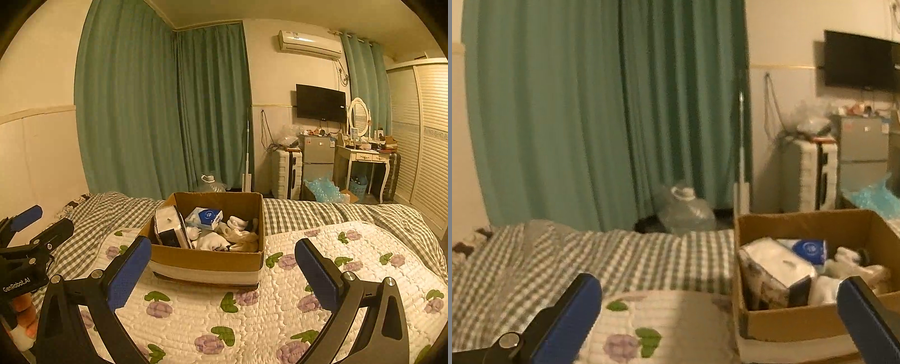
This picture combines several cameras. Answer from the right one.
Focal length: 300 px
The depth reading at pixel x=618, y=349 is 0.283 meters.
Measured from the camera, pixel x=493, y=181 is 0.727 meters away.
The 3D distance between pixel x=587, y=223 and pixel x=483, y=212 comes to 0.742 meters.
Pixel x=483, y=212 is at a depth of 0.598 meters.
